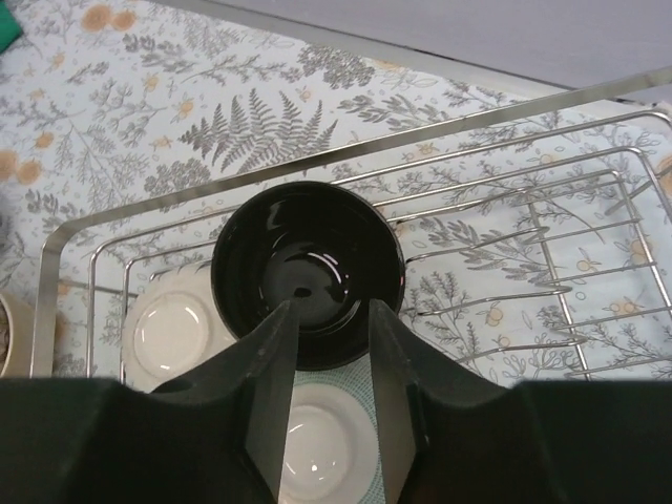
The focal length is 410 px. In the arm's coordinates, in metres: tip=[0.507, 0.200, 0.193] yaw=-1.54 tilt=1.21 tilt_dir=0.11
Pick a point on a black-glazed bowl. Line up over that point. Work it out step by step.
Black-glazed bowl: at (309, 244)
Where the gripper would land: (379, 355)
Error right in the image ≈ -0.037 m
Error up in the image ≈ 0.065 m
Image right, in the arm's axes = (cos(yaw), sin(yaw)) = (cos(-1.54), sin(-1.54)) = (0.031, -1.000)
Image up, in the arm's axes = (-sin(yaw), cos(yaw)) = (1.000, 0.031)
Move = error right × image right + error up × image up = -0.037 × (0.031, -1.000) + 0.065 × (1.000, 0.031) = (0.064, 0.039) m
Target = tip + move = (0.507, 0.200) + (0.064, 0.039) = (0.571, 0.239) m
Length of the move = √(0.064² + 0.039²) = 0.075 m
Lined up already (within 0.02 m)? 0.075 ≥ 0.02, so no
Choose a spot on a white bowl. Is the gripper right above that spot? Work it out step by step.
White bowl: at (173, 331)
Where the gripper would land: (379, 355)
Error right in the image ≈ -0.122 m
Error up in the image ≈ 0.009 m
Image right, in the arm's axes = (cos(yaw), sin(yaw)) = (cos(-1.54), sin(-1.54)) = (0.031, -1.000)
Image up, in the arm's axes = (-sin(yaw), cos(yaw)) = (1.000, 0.031)
Move = error right × image right + error up × image up = -0.122 × (0.031, -1.000) + 0.009 × (1.000, 0.031) = (0.005, 0.122) m
Target = tip + move = (0.507, 0.200) + (0.005, 0.122) = (0.512, 0.322) m
Length of the move = √(0.005² + 0.122²) = 0.122 m
Lined up (within 0.02 m)? 0.122 ≥ 0.02, so no
